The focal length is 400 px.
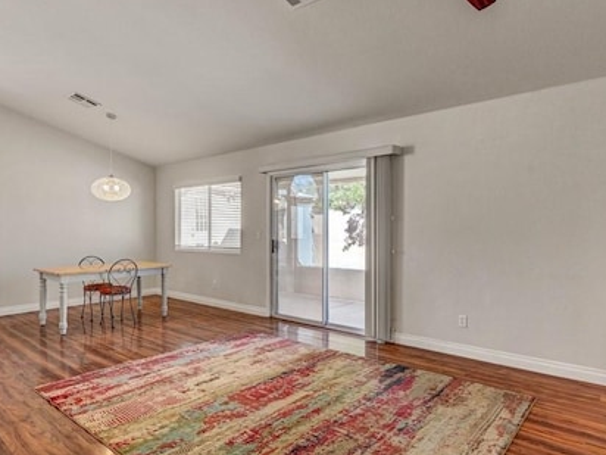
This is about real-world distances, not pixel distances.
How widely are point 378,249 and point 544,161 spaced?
180 centimetres

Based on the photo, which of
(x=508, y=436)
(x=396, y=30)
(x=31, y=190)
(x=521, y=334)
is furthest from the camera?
(x=31, y=190)

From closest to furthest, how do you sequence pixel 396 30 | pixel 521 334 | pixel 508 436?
pixel 508 436
pixel 396 30
pixel 521 334

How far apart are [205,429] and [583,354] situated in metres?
3.18

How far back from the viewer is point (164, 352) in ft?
13.7

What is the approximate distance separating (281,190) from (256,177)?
56 centimetres

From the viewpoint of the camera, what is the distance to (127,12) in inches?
131

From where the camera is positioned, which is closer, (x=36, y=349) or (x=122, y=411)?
(x=122, y=411)

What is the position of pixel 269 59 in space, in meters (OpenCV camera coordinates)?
(-0.32, -1.56, 3.72)

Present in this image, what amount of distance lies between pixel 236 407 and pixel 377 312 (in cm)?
217

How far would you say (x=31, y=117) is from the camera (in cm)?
609

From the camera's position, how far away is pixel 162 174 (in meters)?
7.82

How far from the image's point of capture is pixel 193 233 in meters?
7.30

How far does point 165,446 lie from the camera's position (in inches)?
94.4

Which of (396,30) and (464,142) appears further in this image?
(464,142)

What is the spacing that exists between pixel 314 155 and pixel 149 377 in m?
3.35

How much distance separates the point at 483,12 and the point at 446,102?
1309mm

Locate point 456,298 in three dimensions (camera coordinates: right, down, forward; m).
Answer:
(1.57, 0.73, 4.21)

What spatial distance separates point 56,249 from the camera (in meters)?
6.40

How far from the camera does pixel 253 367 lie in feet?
12.4

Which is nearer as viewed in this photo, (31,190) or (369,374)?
(369,374)

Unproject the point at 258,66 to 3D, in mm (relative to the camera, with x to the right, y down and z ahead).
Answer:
(-447, -1558, 3875)

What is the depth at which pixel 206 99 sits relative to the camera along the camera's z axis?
4.71 metres
